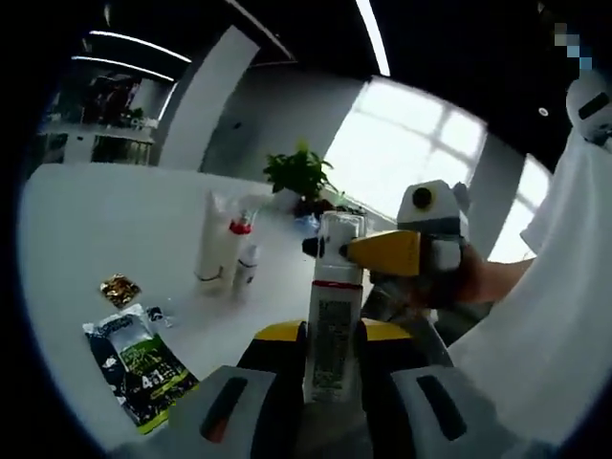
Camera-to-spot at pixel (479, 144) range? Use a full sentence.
The estimated depth of the spot at pixel (479, 144) from the camera is 1.70 metres.
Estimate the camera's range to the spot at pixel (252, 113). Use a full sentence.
The camera is separated from the spot at pixel (252, 113) by 2.62 metres.
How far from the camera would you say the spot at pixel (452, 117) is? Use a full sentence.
The spot at pixel (452, 117) is at a depth of 1.78 metres.
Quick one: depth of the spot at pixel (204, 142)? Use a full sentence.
The spot at pixel (204, 142) has a depth from the camera of 2.29 metres.
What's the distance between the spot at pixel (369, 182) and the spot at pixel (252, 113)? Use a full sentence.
The Euclidean distance from the spot at pixel (369, 182) to the spot at pixel (252, 113) measures 2.15 metres.
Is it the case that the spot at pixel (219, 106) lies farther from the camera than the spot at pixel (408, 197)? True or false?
True
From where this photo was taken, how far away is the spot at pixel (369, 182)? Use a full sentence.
The spot at pixel (369, 182) appears at a camera distance of 2.23 metres.
